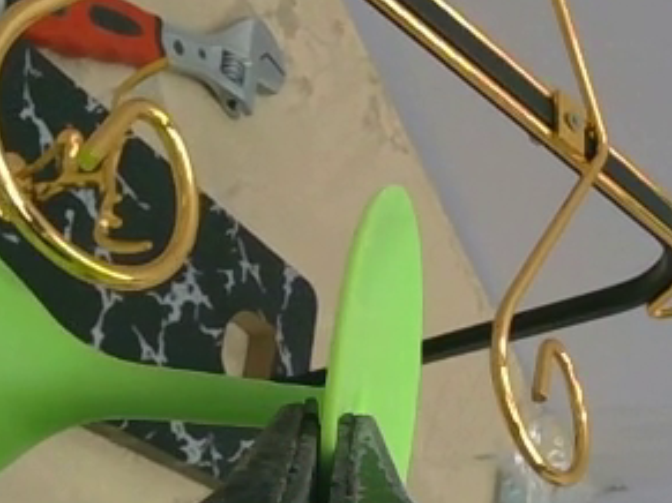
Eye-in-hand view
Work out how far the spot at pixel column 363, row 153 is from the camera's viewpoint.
742 mm.

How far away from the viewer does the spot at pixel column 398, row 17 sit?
282 mm.

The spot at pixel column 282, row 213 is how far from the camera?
632 mm.

